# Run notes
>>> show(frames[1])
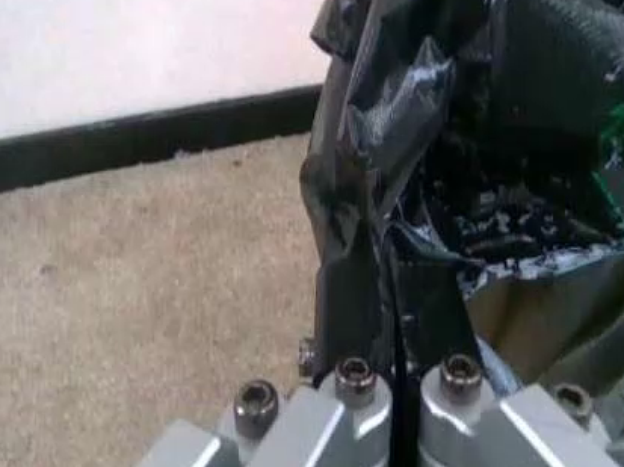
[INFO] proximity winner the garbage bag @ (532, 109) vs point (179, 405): The garbage bag @ (532, 109)
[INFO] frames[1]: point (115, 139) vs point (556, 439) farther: Point (115, 139)
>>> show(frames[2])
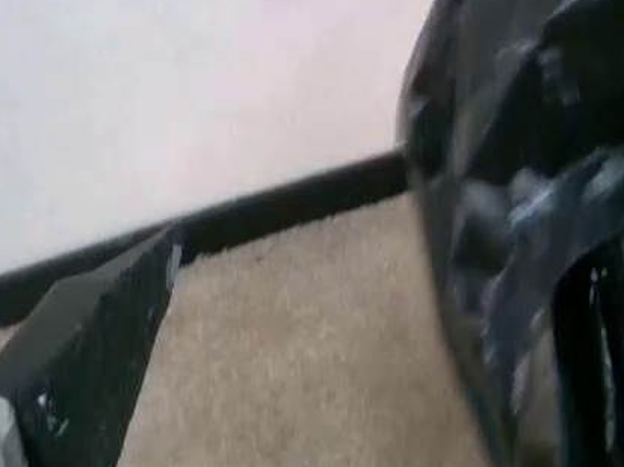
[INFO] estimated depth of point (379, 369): 19.5 inches
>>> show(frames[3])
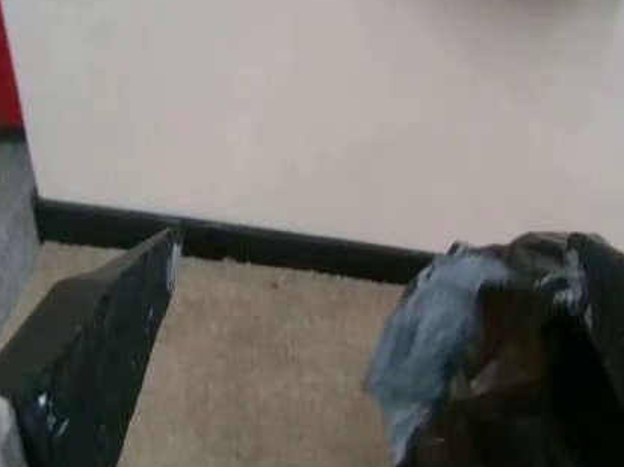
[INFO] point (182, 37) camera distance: 22.8 inches
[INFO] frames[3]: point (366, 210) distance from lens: 27.6 inches
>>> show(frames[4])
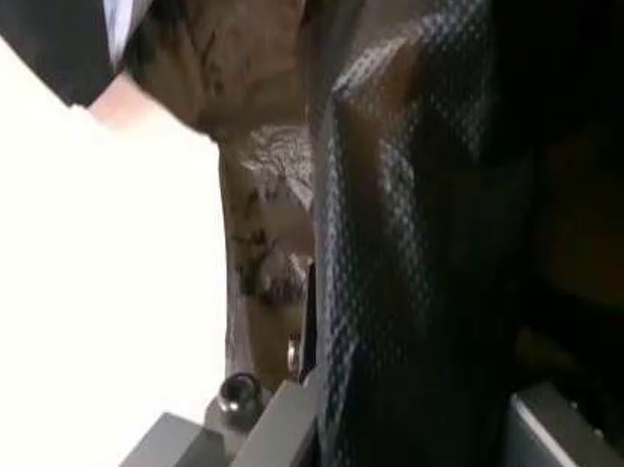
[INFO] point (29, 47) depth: 11.8 inches
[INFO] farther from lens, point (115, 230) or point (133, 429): Point (133, 429)
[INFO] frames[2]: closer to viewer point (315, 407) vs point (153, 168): Point (315, 407)
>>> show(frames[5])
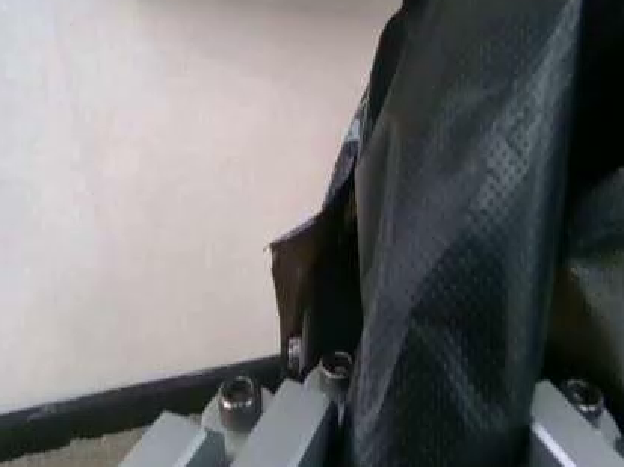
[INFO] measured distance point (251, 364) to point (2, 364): 9.7 inches
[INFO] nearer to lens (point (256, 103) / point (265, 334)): Point (256, 103)
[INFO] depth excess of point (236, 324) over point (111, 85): 6.0 inches
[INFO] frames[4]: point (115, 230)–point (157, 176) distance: 1.8 inches
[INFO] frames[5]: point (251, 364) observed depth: 22.4 inches
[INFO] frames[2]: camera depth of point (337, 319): 21.4 inches
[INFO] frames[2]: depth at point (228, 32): 20.8 inches
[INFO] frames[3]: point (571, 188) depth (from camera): 26.4 inches
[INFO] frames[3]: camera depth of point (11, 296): 25.4 inches
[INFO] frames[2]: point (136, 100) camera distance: 21.1 inches
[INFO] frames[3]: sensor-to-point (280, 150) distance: 25.7 inches
